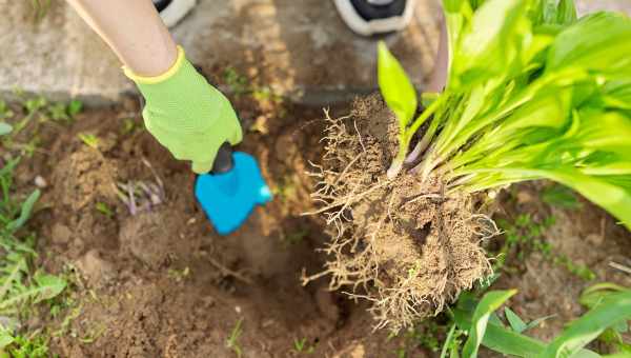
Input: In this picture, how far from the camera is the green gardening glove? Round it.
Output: 82 centimetres
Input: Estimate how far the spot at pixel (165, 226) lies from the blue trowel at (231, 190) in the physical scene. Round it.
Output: 9 centimetres
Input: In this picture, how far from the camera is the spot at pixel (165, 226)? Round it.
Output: 101 centimetres
